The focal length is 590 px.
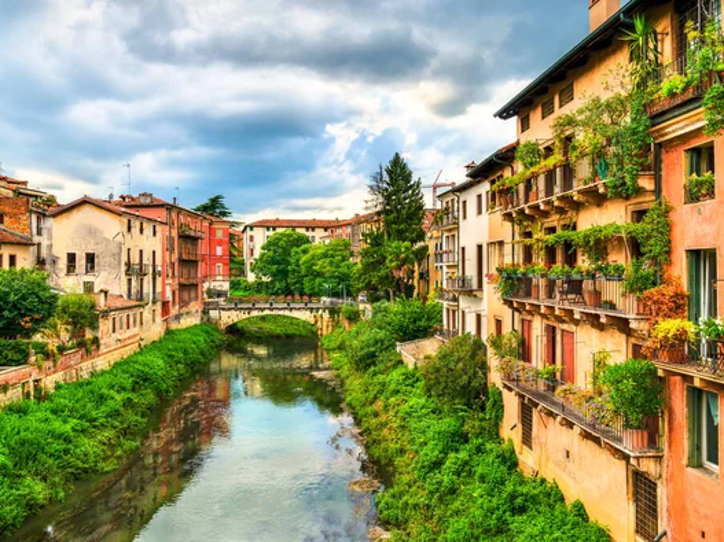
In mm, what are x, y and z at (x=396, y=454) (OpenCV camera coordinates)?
(1440, 7732, 24634)

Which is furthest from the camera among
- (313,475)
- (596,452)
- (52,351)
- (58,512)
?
(52,351)

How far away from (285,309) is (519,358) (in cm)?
4948

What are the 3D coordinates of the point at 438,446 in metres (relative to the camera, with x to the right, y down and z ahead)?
(2.71, 6.21, 20.73)

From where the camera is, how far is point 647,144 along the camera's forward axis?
11453mm

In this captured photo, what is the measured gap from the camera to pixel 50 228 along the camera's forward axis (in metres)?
43.5

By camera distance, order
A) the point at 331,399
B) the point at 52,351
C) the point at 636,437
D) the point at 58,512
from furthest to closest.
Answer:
the point at 331,399
the point at 52,351
the point at 58,512
the point at 636,437

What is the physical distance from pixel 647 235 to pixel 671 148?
1.63 meters

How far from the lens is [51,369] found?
28.9m

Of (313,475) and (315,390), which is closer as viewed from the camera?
(313,475)

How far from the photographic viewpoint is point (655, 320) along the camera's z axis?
34.9 ft

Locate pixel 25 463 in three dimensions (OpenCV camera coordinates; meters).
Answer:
(-12.32, 7.04, 21.25)

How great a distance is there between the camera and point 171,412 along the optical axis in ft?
116

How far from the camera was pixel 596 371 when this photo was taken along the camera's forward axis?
13.1m

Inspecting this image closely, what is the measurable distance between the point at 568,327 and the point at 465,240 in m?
13.8

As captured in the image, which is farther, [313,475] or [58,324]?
[58,324]

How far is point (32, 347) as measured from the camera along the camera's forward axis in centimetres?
2768

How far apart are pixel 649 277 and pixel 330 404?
29313mm

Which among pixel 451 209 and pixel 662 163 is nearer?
pixel 662 163

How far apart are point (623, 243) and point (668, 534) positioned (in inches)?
225

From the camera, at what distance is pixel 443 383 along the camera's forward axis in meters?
23.3

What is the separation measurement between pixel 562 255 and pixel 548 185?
2.07 metres

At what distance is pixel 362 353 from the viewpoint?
39.8 metres
